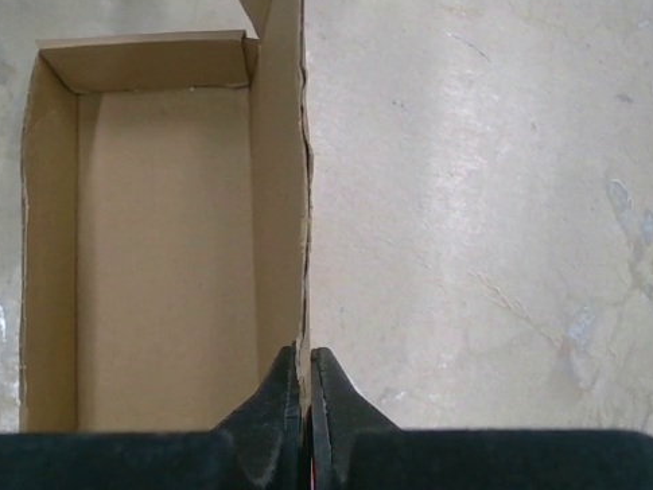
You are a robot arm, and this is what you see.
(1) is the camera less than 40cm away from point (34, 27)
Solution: Yes
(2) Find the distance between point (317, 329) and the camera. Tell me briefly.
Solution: Its depth is about 30.0cm.
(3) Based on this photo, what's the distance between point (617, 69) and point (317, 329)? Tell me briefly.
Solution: 23.9cm or so.
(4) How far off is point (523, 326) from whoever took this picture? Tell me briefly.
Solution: Approximately 31.6cm.
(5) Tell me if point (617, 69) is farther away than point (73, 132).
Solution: Yes
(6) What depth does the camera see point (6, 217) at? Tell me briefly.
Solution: Roughly 28.6cm from the viewpoint.
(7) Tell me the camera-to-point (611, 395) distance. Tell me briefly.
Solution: Approximately 31.7cm.
